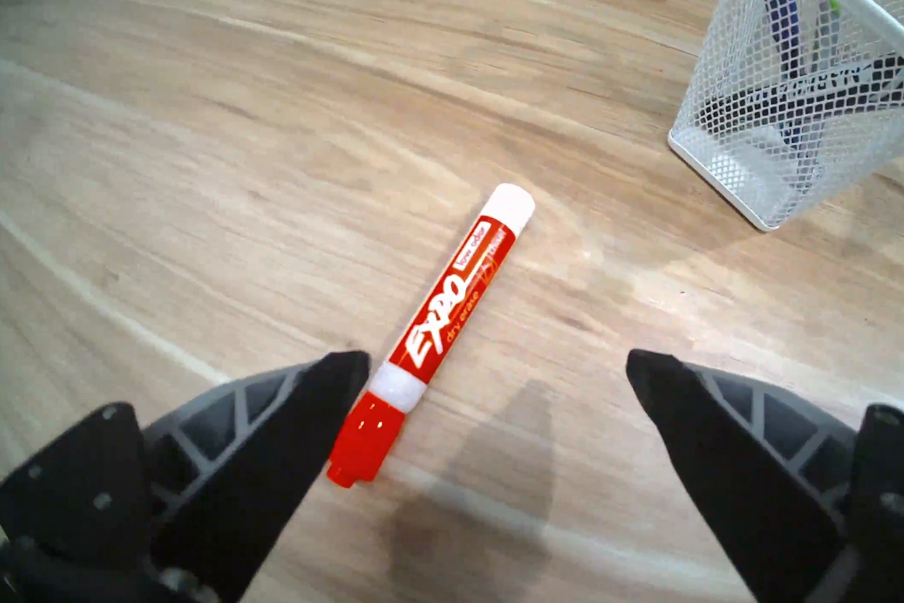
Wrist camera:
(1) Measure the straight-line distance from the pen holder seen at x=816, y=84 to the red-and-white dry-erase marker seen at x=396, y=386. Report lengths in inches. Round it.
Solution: 7
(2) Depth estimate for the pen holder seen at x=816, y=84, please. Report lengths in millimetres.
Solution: 125
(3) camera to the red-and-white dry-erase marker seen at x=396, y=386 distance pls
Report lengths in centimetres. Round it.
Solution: 13
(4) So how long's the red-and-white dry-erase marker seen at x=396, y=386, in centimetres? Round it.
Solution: 12
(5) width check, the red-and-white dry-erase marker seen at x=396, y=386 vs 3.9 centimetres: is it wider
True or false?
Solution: False
